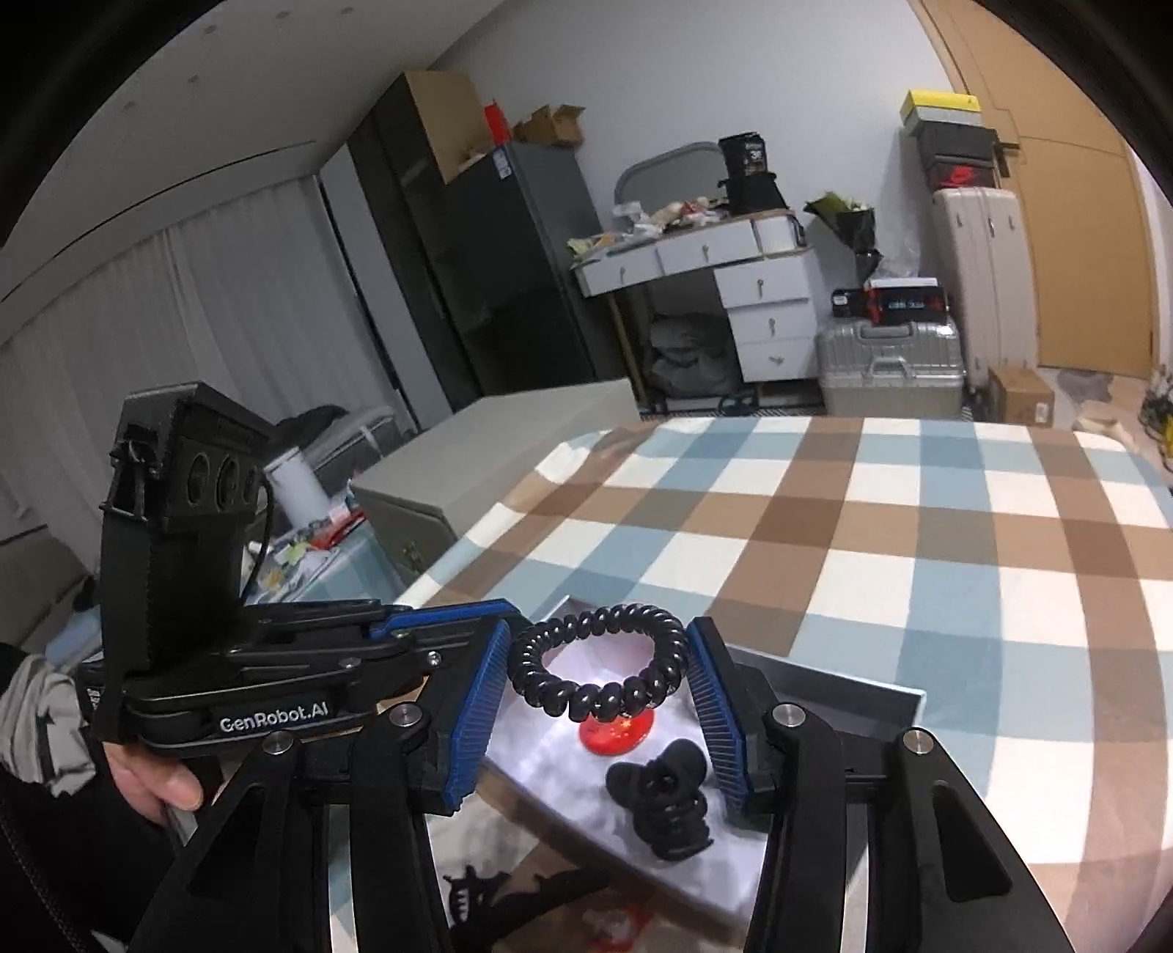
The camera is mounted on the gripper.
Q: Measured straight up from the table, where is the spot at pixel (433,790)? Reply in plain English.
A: Its height is 14.8 centimetres.
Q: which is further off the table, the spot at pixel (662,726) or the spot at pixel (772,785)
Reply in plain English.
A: It's the spot at pixel (772,785).
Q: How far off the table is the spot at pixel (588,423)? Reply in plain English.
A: It's 2.5 centimetres up.
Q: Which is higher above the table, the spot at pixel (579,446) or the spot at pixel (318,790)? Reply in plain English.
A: The spot at pixel (318,790) is higher.
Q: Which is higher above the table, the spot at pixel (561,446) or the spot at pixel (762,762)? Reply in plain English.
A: The spot at pixel (762,762) is higher.
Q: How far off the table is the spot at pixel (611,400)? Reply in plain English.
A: Its height is 3.4 centimetres.
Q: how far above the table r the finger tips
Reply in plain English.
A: The drop is 11.5 centimetres.
